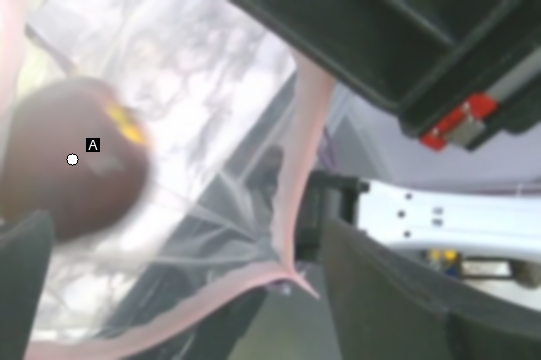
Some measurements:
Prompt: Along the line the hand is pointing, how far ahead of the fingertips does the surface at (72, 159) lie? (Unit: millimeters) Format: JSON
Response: {"estimate_mm": 45}

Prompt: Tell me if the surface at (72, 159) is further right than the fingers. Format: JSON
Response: {"estimate": false}

